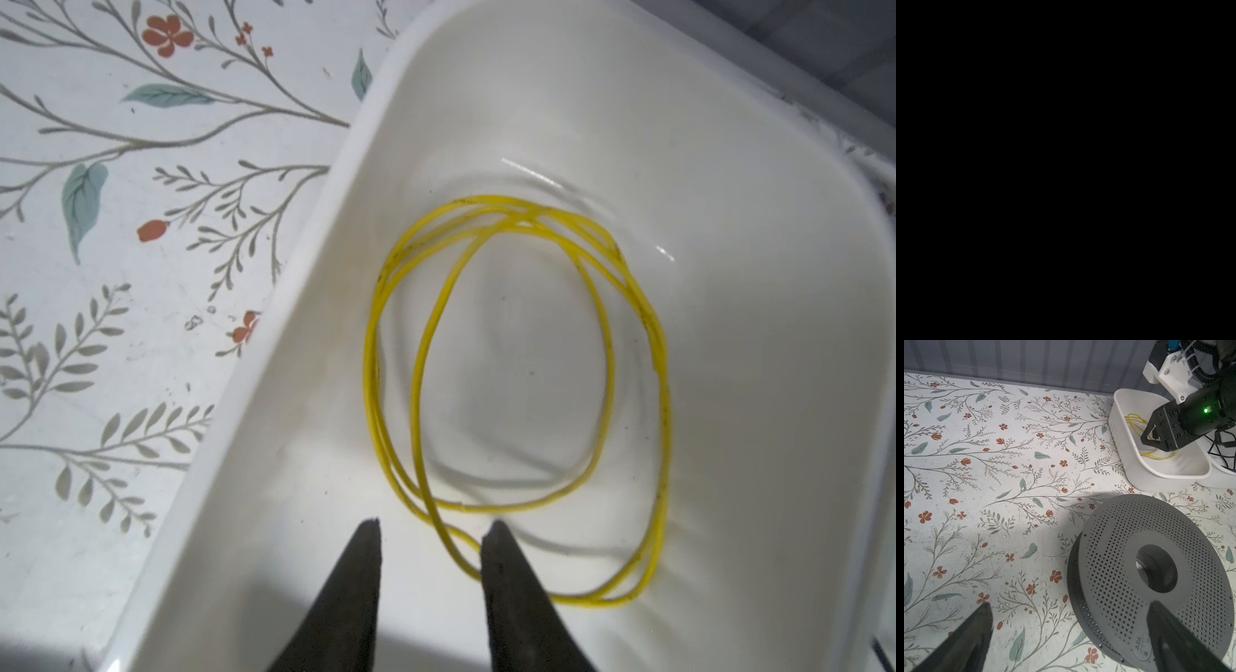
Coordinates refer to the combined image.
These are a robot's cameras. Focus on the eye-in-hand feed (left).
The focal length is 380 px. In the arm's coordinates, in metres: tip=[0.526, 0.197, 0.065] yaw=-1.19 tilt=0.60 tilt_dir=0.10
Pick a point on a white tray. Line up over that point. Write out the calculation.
White tray: pixel (761, 290)
Going straight down, the gripper lands at: (406, 485)
Error right in the picture ≈ 0.128 m
Error up in the picture ≈ 0.066 m
Picture right, in the arm's axes = (cos(yaw), sin(yaw)) = (cos(-1.19), sin(-1.19)) = (0.372, -0.928)
Picture up, in the arm's axes = (-sin(yaw), cos(yaw)) = (0.928, 0.372)
Move = error right * picture right + error up * picture up = 0.128 * (0.372, -0.928) + 0.066 * (0.928, 0.372) = (0.109, -0.094) m
Target = tip + move = (0.526, 0.197) + (0.109, -0.094) = (0.635, 0.103) m
Distance to move = sqrt(0.109^2 + (-0.094)^2) = 0.144 m
Already lined up (within 0.02 m)? 0.144 >= 0.02, so no
